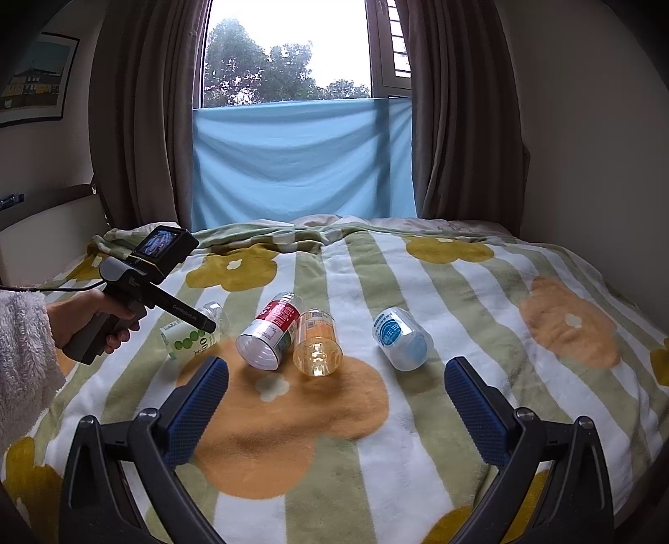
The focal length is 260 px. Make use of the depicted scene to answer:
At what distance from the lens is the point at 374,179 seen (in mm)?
1122

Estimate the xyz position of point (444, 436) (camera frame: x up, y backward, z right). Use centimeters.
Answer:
(-15.7, -21.6, 11.4)

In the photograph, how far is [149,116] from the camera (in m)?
0.695

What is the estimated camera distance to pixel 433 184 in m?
0.993

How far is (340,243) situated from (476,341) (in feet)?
1.448

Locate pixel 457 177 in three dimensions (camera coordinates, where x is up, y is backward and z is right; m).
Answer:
(0.491, -1.013, 0.565)

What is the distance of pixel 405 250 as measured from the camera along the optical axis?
23.60 inches

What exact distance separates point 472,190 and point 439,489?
1197mm

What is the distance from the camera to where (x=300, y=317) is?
352mm

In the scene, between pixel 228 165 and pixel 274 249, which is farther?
pixel 228 165

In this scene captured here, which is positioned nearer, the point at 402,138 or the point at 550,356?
the point at 550,356

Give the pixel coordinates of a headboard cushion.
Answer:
[46, 238]

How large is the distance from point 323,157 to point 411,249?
70.0 cm

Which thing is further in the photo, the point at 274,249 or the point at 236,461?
the point at 274,249

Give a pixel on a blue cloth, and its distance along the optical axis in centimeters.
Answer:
(301,159), 104.2 centimeters

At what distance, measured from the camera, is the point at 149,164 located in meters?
0.786

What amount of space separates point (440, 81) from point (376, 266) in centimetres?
87.6

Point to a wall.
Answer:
[586, 138]

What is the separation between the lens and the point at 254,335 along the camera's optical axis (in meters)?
0.306

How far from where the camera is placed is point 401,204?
117.0 centimetres
